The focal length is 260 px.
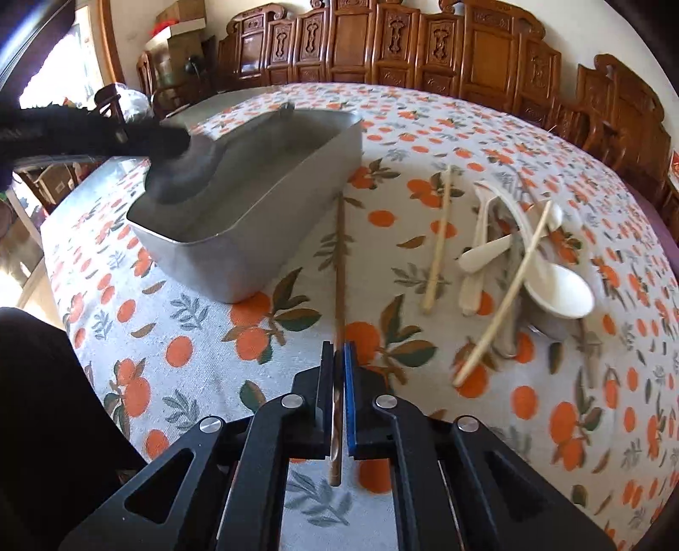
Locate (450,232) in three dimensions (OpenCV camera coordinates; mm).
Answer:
(86, -41, 185)

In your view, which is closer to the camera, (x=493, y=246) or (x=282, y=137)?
(x=493, y=246)

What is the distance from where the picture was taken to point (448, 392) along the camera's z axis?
0.12 meters

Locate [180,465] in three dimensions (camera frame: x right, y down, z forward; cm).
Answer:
(-4.3, 4.9, 4.9)

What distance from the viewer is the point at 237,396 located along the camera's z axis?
0.397 ft

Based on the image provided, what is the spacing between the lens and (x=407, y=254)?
173 mm

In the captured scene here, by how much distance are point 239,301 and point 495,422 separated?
164 millimetres

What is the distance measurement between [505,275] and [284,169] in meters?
0.23

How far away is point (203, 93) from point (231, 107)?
4.392 ft

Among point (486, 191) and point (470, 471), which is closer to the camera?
point (470, 471)

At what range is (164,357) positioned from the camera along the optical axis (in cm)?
13.4

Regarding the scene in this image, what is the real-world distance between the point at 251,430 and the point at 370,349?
0.08 metres

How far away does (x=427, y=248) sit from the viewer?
0.17 metres

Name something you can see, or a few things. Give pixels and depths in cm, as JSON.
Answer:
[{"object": "large white spoon", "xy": [560, 293], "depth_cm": 13.5}, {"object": "pale chopstick", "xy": [441, 242], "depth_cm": 17.7}, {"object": "dark brown chopstick", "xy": [340, 271], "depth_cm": 16.6}]

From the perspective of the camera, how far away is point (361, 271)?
16.6cm

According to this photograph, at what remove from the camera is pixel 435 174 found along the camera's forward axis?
23.6 centimetres

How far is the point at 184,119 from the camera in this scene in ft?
1.74

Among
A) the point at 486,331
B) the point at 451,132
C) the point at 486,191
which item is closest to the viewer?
the point at 486,331
